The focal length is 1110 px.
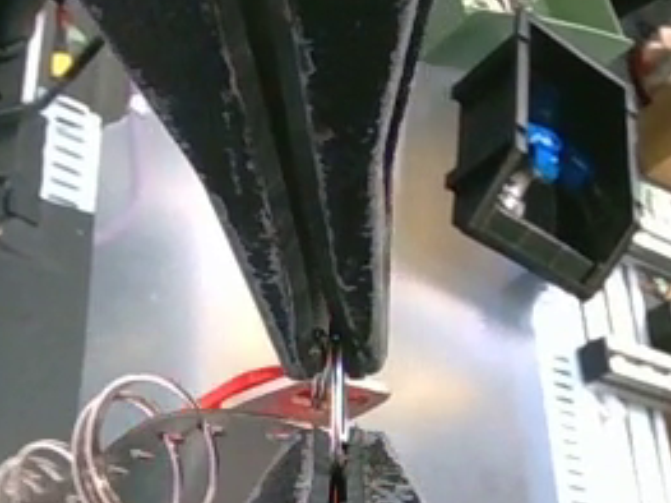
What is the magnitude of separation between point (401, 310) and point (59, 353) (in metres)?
0.242

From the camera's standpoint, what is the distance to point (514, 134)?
744mm

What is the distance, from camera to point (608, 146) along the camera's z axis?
0.844 m

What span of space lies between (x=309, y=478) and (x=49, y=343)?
1.481 feet

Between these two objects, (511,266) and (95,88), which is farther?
(511,266)

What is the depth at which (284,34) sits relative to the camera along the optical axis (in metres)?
0.113

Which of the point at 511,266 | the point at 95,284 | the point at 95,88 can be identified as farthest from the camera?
the point at 511,266

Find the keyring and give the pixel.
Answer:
(118, 460)

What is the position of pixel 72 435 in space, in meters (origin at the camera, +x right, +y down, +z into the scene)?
(-0.126, 0.088, 0.528)

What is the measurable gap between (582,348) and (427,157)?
179 mm

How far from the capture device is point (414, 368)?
69.5 centimetres

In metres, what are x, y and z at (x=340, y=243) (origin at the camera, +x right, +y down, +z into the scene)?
(0.001, -0.001, 0.133)

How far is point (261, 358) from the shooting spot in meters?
0.625

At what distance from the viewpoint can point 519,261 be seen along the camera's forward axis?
779 millimetres

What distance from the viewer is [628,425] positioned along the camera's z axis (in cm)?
79.7

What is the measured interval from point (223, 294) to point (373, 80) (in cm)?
52.0

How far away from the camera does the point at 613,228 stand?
79.7cm

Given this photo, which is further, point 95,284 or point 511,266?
point 511,266
